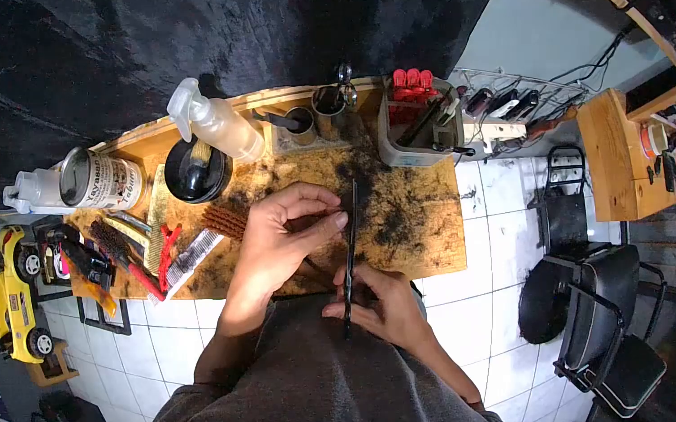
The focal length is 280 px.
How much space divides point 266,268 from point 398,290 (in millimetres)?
138

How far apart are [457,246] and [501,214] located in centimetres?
114.3

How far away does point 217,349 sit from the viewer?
265 mm

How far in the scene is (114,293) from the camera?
0.37 meters

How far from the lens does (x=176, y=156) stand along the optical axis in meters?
0.35

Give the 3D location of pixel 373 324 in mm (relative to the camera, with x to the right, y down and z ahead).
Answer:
(40, 122, 280)

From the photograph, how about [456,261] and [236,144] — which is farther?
[456,261]

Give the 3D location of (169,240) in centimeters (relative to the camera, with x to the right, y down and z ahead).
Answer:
(-25.8, 4.5, 36.6)

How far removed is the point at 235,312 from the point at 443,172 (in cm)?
33.0

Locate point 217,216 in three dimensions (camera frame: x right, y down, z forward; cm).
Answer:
(-16.2, 0.7, 34.6)

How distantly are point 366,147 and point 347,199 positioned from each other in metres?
0.08

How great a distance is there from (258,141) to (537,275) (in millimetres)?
1587

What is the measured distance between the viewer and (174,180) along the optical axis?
0.34m

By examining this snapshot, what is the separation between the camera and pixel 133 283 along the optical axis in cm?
37.1

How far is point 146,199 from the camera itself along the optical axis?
38.3 centimetres

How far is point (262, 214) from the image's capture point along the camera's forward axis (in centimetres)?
24.5

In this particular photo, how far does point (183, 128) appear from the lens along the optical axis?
214 mm

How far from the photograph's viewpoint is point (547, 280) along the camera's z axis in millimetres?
1212

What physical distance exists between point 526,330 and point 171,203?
1757 millimetres
